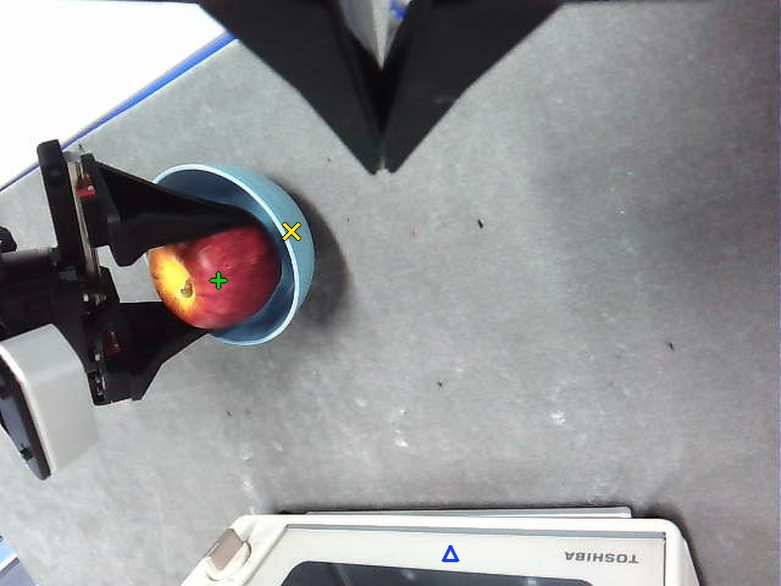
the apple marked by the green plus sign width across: 7.6 centimetres
